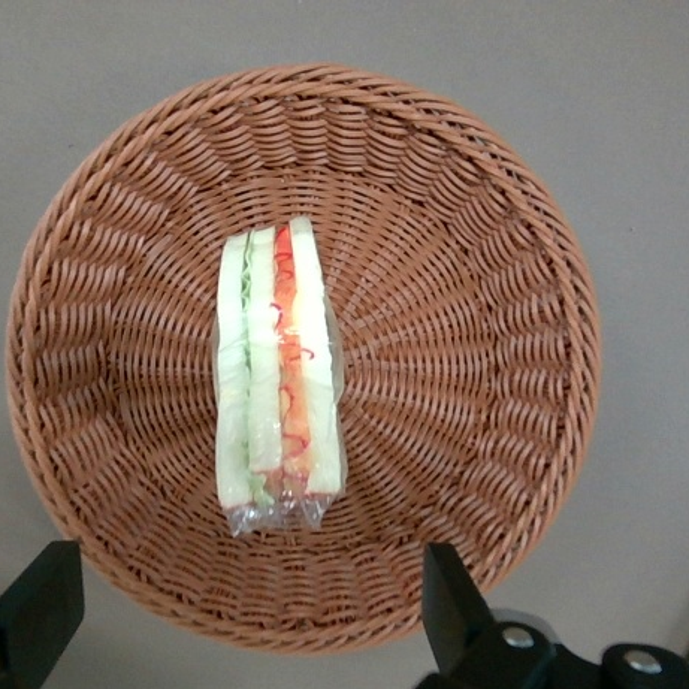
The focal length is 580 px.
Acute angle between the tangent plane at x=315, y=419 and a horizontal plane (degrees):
39
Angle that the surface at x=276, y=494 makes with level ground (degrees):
9
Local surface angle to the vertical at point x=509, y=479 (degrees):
27
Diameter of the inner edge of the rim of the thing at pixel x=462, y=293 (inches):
11
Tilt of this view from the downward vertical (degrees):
6
